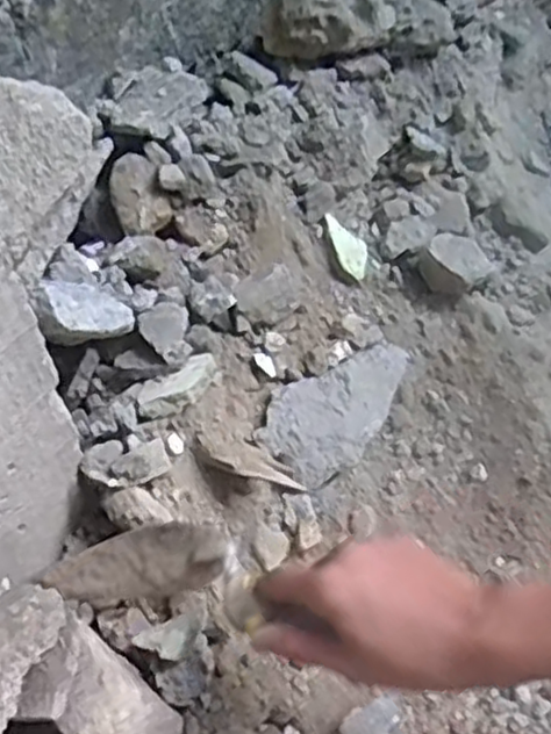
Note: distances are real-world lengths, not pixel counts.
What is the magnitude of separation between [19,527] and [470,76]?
1.710 ft

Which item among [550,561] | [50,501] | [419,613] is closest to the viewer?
[419,613]

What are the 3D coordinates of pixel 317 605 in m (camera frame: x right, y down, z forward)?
(0.023, 0.129, 0.430)

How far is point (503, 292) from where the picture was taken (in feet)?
2.260

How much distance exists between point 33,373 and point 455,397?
1.170 ft

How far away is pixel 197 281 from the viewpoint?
61.4 cm

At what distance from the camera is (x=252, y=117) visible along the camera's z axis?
2.078ft

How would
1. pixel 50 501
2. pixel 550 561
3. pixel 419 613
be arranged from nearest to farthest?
pixel 419 613
pixel 50 501
pixel 550 561

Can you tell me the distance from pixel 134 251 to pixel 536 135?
0.460 metres

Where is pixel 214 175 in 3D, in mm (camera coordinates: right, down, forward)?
(-46, -144, 614)

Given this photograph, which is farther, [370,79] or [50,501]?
[370,79]

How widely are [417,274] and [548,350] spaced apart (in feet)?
0.413

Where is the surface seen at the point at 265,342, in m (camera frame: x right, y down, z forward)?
(-0.008, -0.018, 0.612)

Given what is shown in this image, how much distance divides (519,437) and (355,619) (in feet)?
0.977

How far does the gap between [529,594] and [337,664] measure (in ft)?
0.368

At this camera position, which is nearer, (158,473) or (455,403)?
(158,473)

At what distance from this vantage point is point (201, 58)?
69.9 cm

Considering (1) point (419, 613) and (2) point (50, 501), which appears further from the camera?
(2) point (50, 501)

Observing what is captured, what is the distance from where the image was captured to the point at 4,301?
41.3cm

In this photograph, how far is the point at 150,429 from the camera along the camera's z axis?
22.70 inches

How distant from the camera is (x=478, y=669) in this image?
39.7 cm

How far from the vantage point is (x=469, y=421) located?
667 millimetres

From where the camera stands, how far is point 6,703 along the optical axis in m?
0.436
